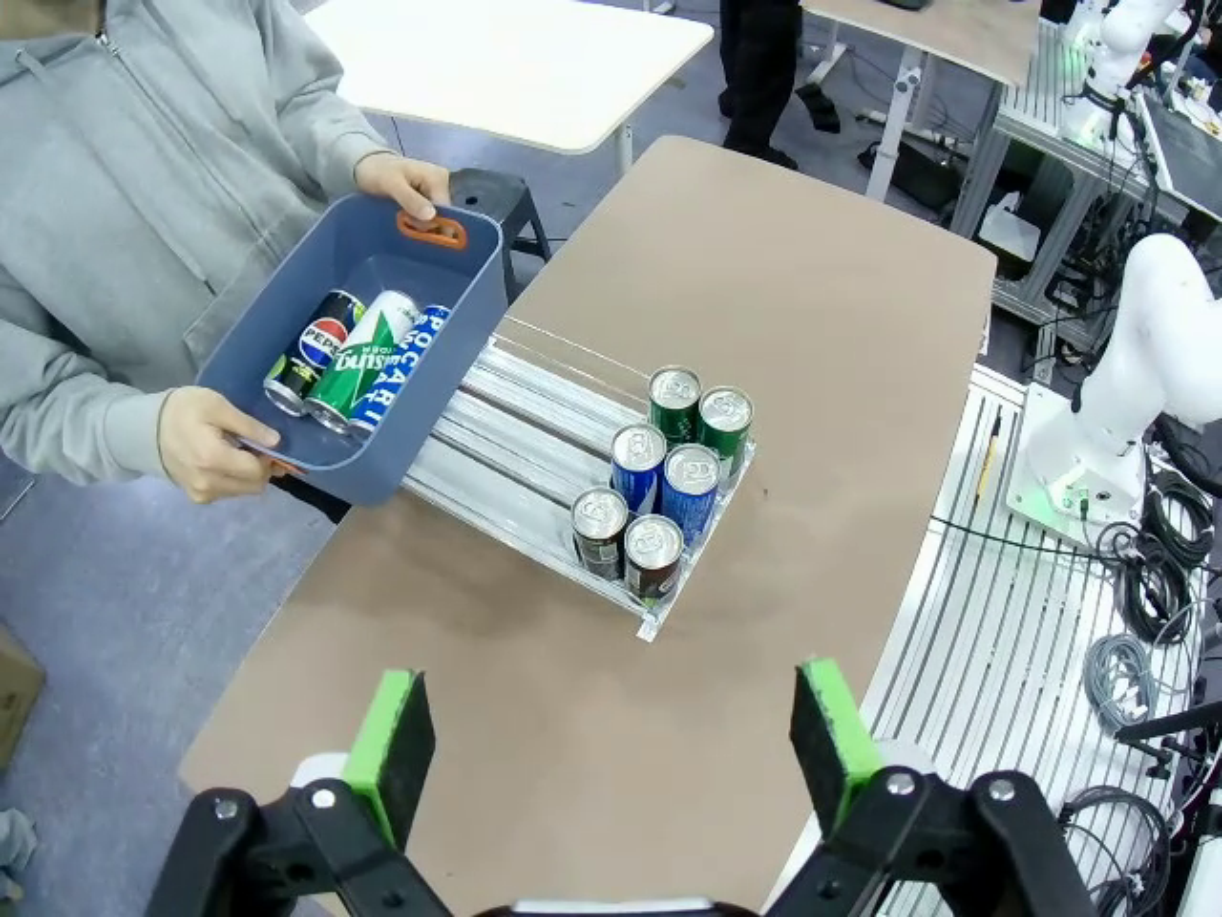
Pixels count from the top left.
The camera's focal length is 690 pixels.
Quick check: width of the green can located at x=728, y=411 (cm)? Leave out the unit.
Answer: 4.5
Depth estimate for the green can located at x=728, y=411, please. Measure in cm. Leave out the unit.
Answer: 64.0
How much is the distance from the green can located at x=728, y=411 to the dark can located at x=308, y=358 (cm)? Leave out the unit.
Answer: 41.5
